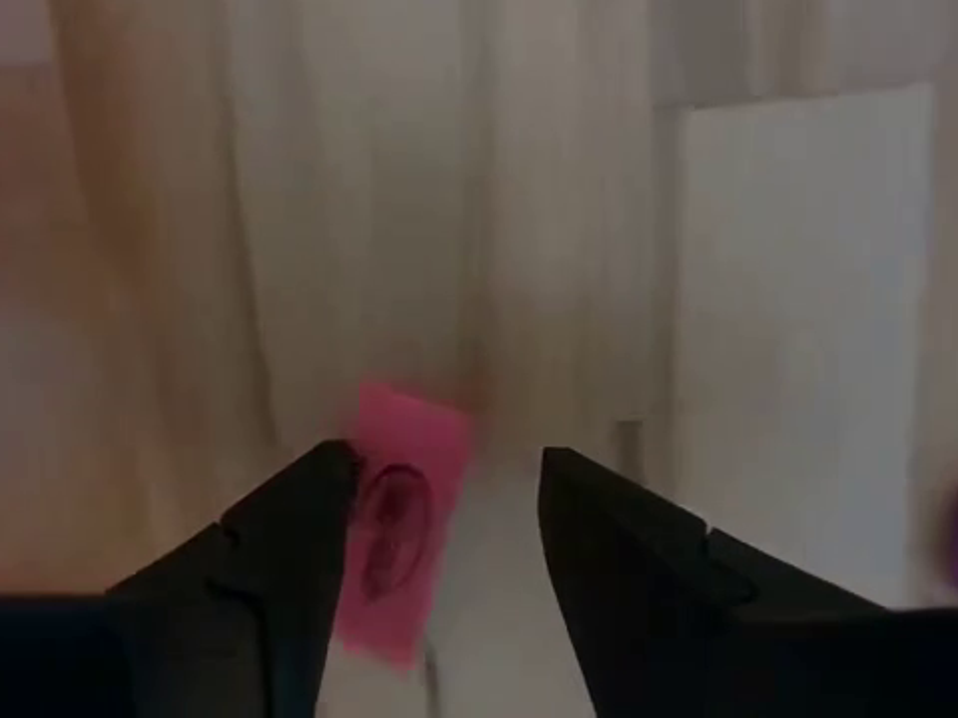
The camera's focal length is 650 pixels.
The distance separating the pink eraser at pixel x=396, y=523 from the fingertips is 0.5in.
